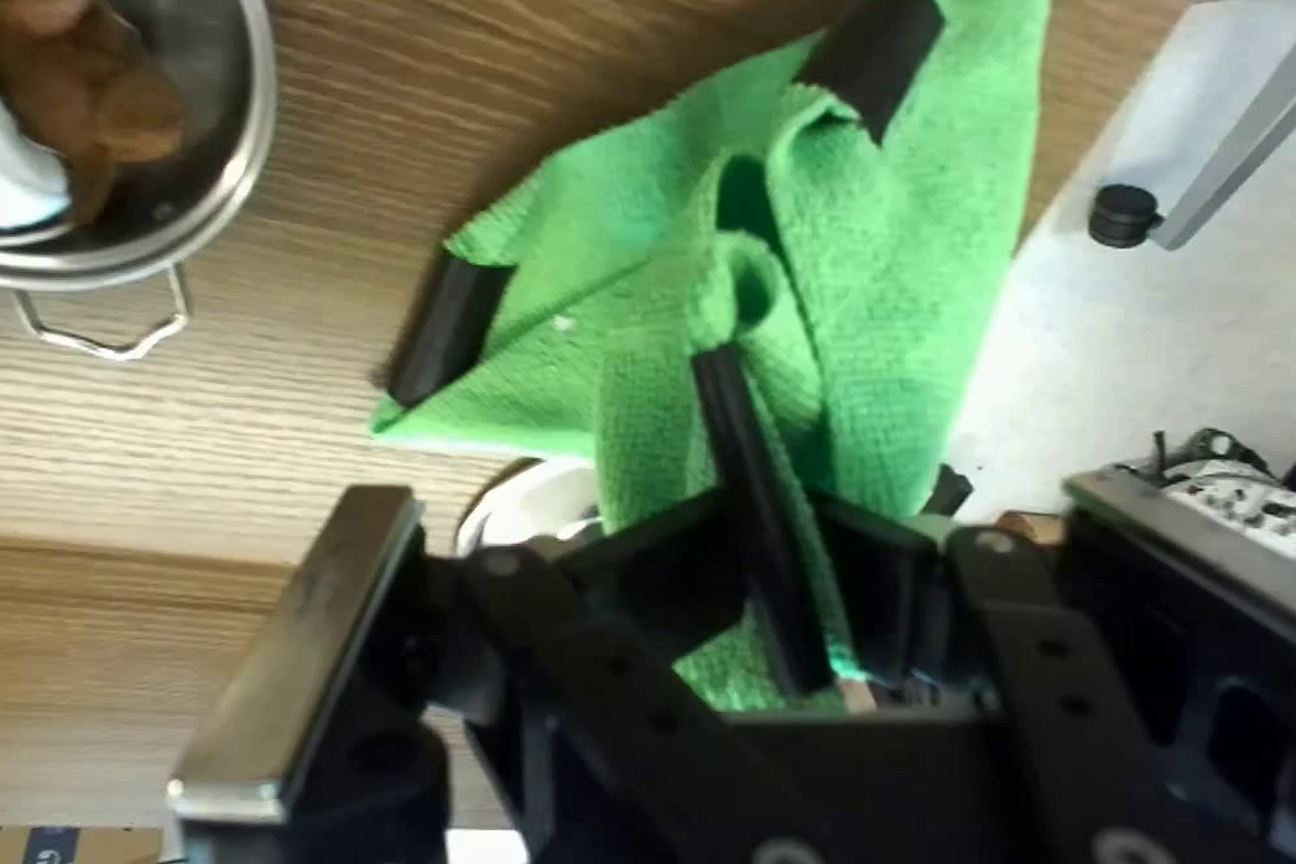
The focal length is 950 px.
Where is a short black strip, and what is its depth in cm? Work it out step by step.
Location: (864, 61)
Edges: (839, 23), (914, 76)
Size in pixels = √((914 - 839)² + (76 - 23)²) = 92 px
True size ≈ 1.8 cm
Depth = focal length · true size / size in pixels = 950 · 1.8 / 92 = 18.6 cm
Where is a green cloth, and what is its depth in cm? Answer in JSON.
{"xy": [841, 267], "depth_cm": 15.9}
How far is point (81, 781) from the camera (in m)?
0.362
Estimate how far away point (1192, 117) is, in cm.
100.8
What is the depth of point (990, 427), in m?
1.308
